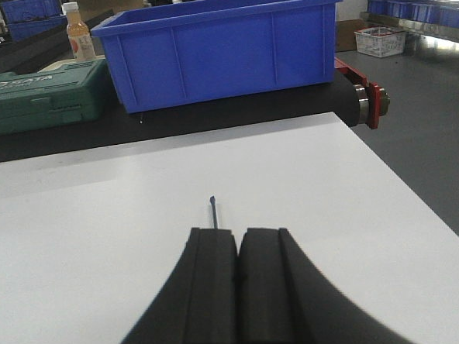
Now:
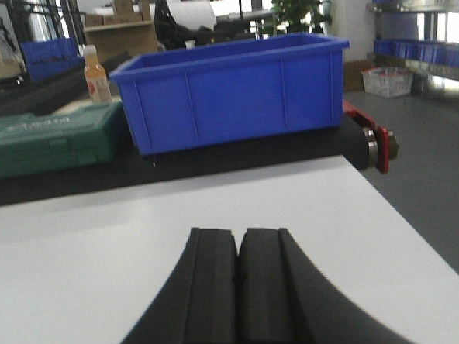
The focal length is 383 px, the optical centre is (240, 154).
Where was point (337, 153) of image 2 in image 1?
[328, 109]
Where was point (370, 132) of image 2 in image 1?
[362, 89]
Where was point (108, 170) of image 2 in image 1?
[94, 129]
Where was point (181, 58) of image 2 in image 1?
[168, 13]
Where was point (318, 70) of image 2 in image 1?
[309, 23]
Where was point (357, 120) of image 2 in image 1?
[348, 77]
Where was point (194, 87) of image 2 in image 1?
[180, 42]
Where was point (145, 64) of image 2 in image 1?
[129, 20]
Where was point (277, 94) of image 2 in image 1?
[267, 48]
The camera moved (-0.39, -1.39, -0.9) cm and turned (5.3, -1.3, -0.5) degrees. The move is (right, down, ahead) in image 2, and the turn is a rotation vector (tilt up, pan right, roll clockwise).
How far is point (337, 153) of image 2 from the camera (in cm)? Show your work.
Match in image 1: (328, 109)
Lens distortion: small
Corrected for the turn = (328, 109) rotated by (-5.3, 1.3, 0.5) degrees = (337, 145)
Shift in y = 145 − 153 = -8 px, too small to triangulate
Depth ≈ 77.9 cm
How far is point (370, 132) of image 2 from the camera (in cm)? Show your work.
Match in image 1: (362, 89)
Lens distortion: small
Corrected for the turn = (362, 89) rotated by (-5.3, 1.3, 0.5) degrees = (371, 126)
Shift in y = 126 − 132 = -6 px, too small to triangulate
Depth ≈ 80.5 cm
